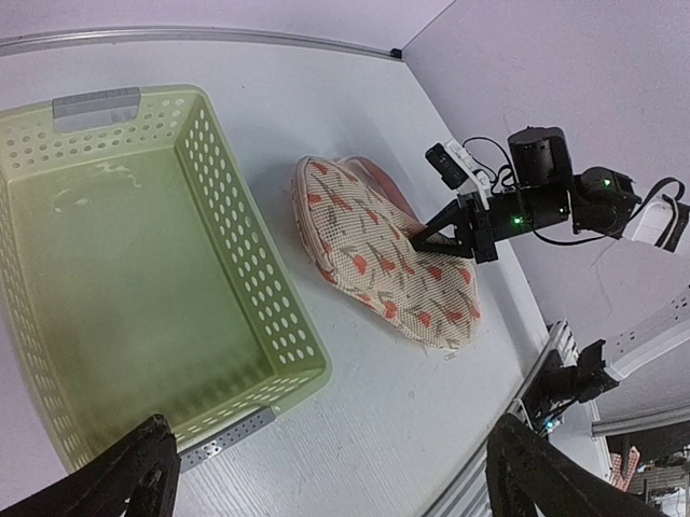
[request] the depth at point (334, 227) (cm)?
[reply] 37.7 cm
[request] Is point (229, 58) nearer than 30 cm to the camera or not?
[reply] no
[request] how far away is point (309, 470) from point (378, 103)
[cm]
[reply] 57.9 cm
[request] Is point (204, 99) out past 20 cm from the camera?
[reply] yes
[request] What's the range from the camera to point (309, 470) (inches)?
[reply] 12.5 in
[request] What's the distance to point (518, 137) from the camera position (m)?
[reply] 0.369 m
